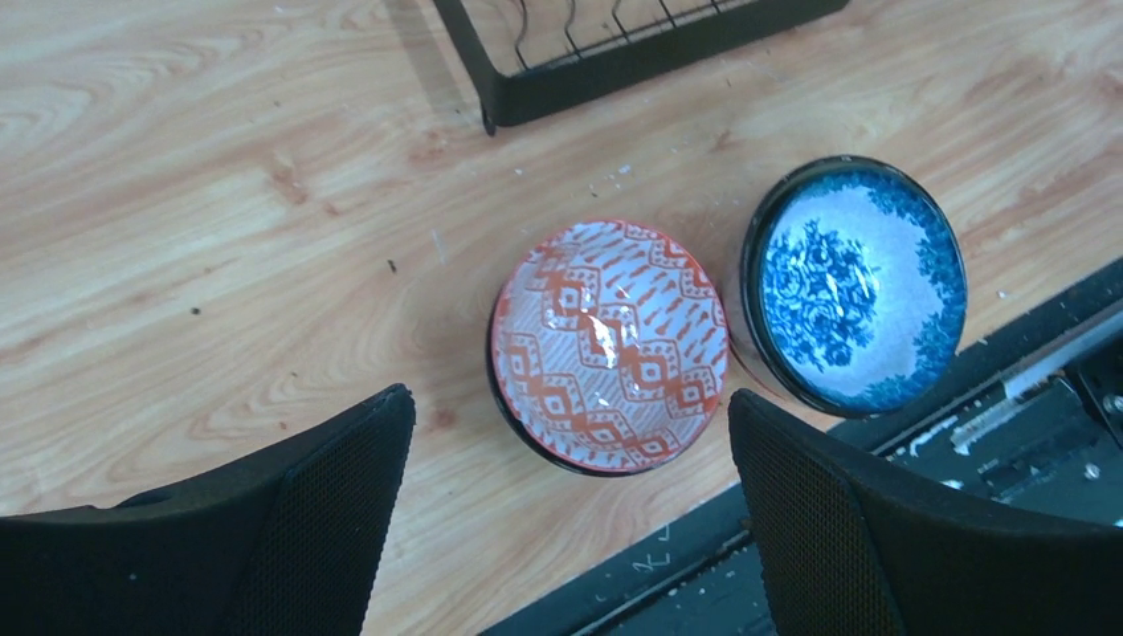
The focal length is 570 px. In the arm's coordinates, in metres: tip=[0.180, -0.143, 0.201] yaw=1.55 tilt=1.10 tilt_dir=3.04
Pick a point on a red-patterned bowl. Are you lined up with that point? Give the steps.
Red-patterned bowl: pixel (609, 345)
Going straight down, the gripper lands at: (532, 417)
Error right in the picture ≈ 0.045 m
Error up in the picture ≈ 0.043 m
Picture right, in the arm's axes = (cos(yaw), sin(yaw)) = (cos(1.55), sin(1.55)) = (0.021, 1.000)
Picture up, in the arm's axes = (-sin(yaw), cos(yaw)) = (-1.000, 0.021)
Move = error right · picture right + error up · picture up = 0.045 · (0.021, 1.000) + 0.043 · (-1.000, 0.021) = (-0.042, 0.046) m
Goal = tip + move = (0.180, -0.143) + (-0.042, 0.046) = (0.138, -0.097) m
Distance to move = √((-0.042)² + 0.046²) = 0.062 m
Lined up (within 0.02 m)? 0.062 ≥ 0.02, so no
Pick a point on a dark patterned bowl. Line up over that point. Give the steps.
Dark patterned bowl: pixel (848, 281)
Going straight down, the gripper lands at: (532, 417)
Error right in the picture ≈ 0.179 m
Error up in the picture ≈ 0.083 m
Picture right, in the arm's axes = (cos(yaw), sin(yaw)) = (cos(1.55), sin(1.55)) = (0.021, 1.000)
Picture up, in the arm's axes = (-sin(yaw), cos(yaw)) = (-1.000, 0.021)
Move = error right · picture right + error up · picture up = 0.179 · (0.021, 1.000) + 0.083 · (-1.000, 0.021) = (-0.079, 0.181) m
Goal = tip + move = (0.180, -0.143) + (-0.079, 0.181) = (0.101, 0.038) m
Distance to move = √((-0.079)² + 0.181²) = 0.197 m
Already lined up (within 0.02 m)? 0.197 ≥ 0.02, so no
